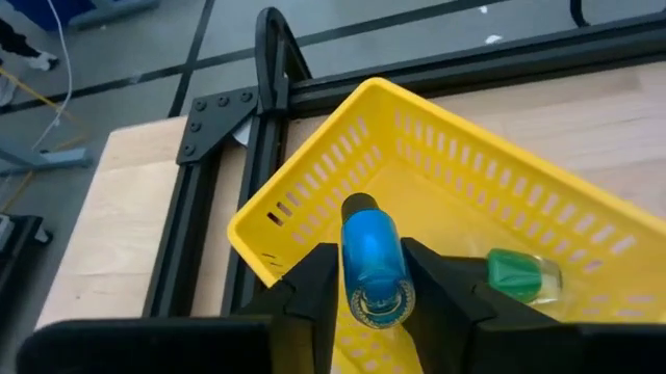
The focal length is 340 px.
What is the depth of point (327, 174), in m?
0.19
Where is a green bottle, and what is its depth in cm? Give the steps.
Location: (524, 277)
Edge pixels: (487, 267), (561, 288)
Apparent size = √((561 − 487)² + (288 − 267)²) = 77 px
True size ≈ 3.8 cm
Distance = focal length × true size ÷ apparent size = 340 × 3.8 ÷ 77 = 16.8 cm
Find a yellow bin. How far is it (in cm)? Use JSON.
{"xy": [302, 197], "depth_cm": 18.8}
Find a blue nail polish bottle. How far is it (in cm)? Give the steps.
Location: (373, 263)
Edge pixels: (343, 267), (403, 253)
Apparent size = √((403 − 343)² + (267 − 253)²) = 62 px
True size ≈ 1.7 cm
Distance = focal length × true size ÷ apparent size = 340 × 1.7 ÷ 62 = 9.3 cm
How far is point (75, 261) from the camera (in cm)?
26.7
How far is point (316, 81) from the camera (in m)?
0.24
